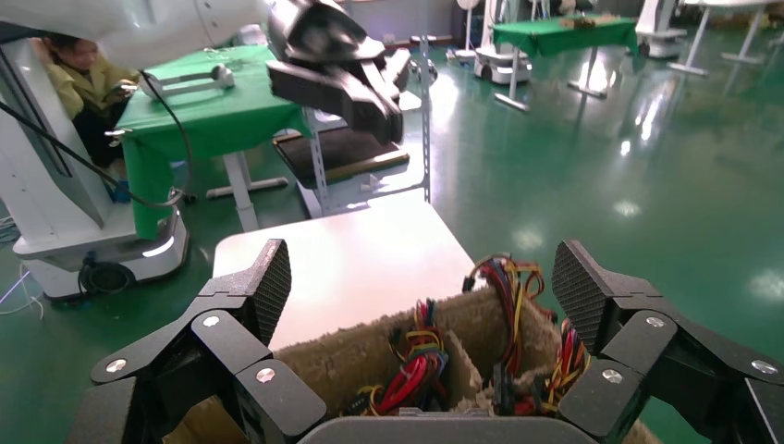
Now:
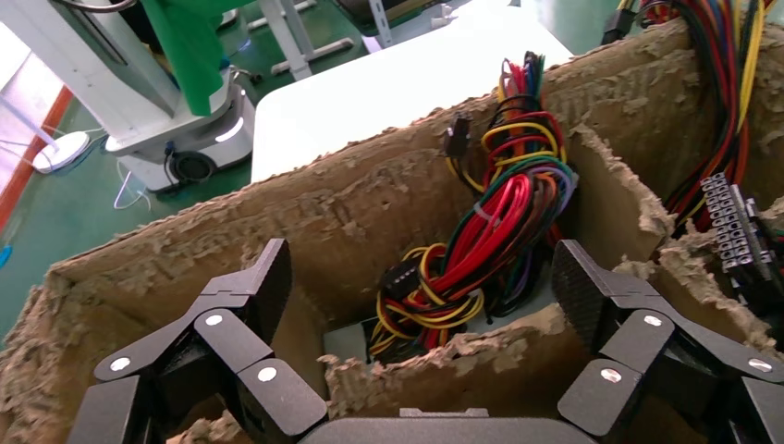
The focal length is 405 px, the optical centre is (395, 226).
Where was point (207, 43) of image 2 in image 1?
[164, 176]
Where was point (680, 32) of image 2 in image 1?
[493, 292]
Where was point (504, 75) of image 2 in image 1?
[417, 308]
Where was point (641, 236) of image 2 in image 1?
[469, 388]
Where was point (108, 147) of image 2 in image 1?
[16, 249]
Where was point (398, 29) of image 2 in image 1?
[333, 187]
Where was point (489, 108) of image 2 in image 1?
[409, 319]
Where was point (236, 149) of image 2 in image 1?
[160, 265]
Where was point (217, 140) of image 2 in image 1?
[144, 255]
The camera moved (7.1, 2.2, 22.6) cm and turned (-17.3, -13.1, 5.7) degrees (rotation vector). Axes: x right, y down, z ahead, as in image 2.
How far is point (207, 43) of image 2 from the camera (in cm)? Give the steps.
In image 1: (164, 176)
Lens distortion: small
Without the rotation = (164, 176) rotated by (17.3, 13.1, -5.7) degrees = (253, 74)
Shift in x = 253 - 207 = 46 px
Pixels from centre = 253 - 395 = -142 px
Depth = (focal length · move right - pixels from centre · move ahead) / shift = (405 · 7.1 - (-142) · 22.6) / 46 = (2875.5 - (-3209.2)) / 46 = 6084.7 / 46 = 132.3 cm
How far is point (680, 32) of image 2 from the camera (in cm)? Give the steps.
In image 1: (493, 292)
Lens distortion: small
Without the rotation = (493, 292) rotated by (17.3, 13.1, -5.7) degrees = (600, 153)
Shift in y = 153 - 32 = 121 px
Pixels from centre = 153 - 226 = -73 px
Depth = (focal length · move down - pixels from centre · move ahead) / shift = (405 · 2.2 - (-73) · 22.6) / 121 = (891 - (-1649.8)) / 121 = 2540.8 / 121 = 21.0 cm
